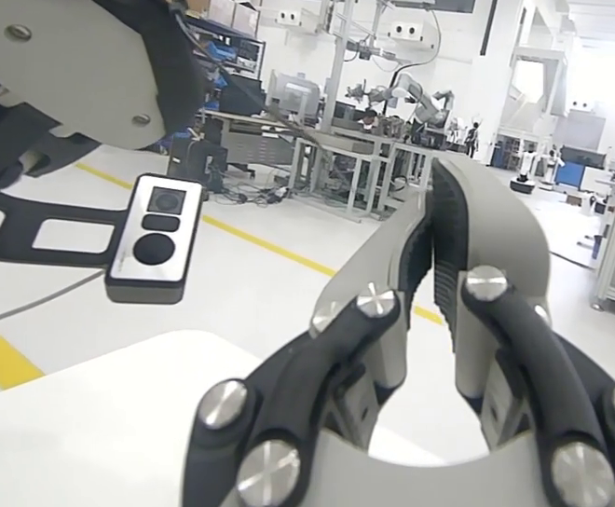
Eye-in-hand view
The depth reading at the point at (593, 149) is 5.2 m.
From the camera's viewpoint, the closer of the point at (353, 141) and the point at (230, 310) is the point at (230, 310).
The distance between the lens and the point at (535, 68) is 5.5 m.
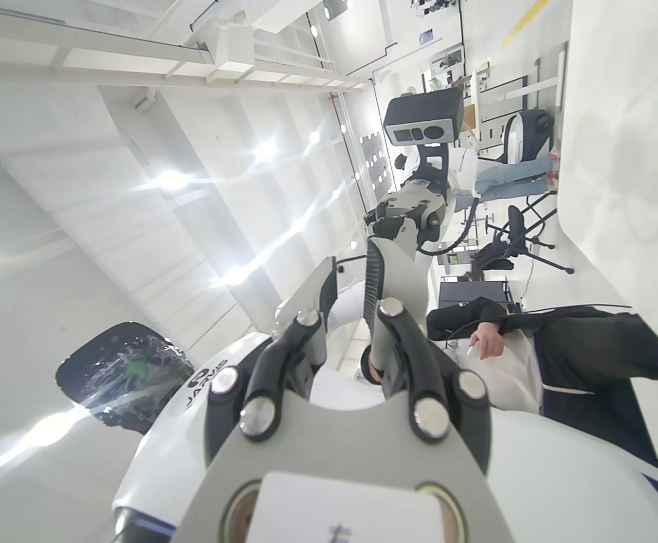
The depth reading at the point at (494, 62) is 3.5 m.
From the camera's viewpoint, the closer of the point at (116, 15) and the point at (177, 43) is the point at (116, 15).
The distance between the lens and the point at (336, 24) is 5.5 m.
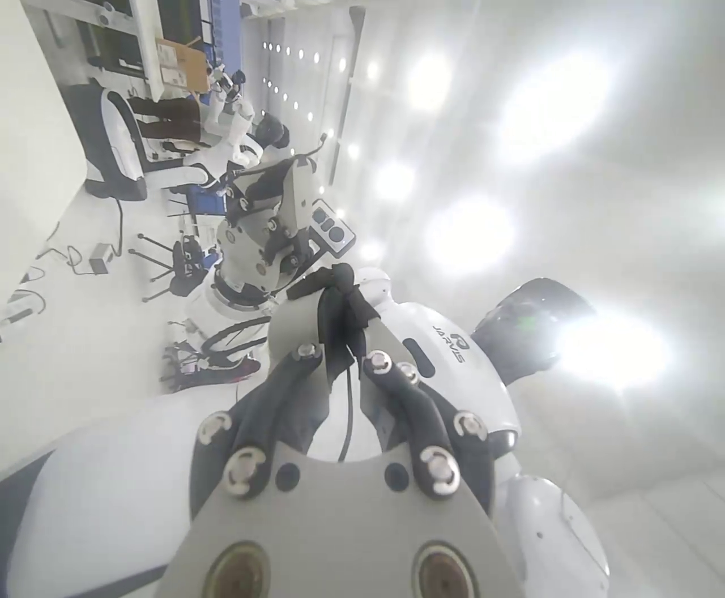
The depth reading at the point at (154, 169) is 2.0 m.
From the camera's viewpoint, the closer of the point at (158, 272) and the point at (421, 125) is the point at (158, 272).
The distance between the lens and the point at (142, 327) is 2.4 m.
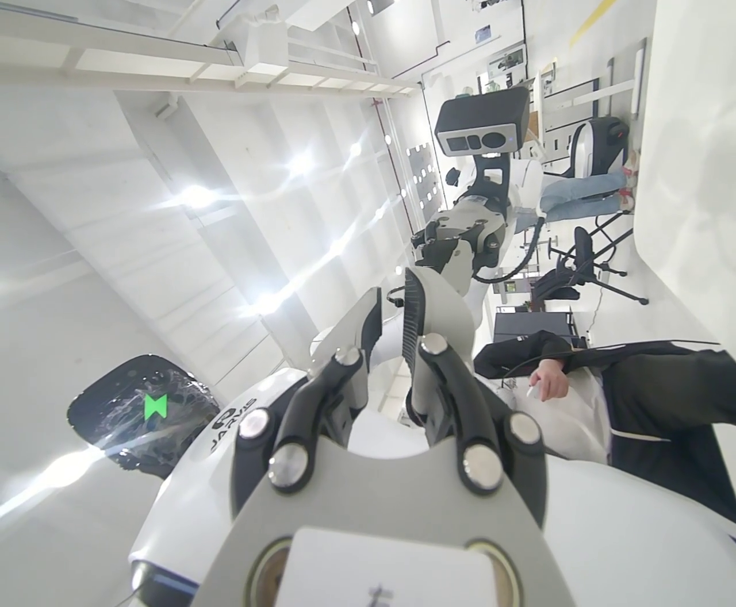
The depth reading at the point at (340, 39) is 5.3 m.
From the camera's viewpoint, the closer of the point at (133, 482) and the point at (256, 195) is the point at (133, 482).
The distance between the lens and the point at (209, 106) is 3.8 m.
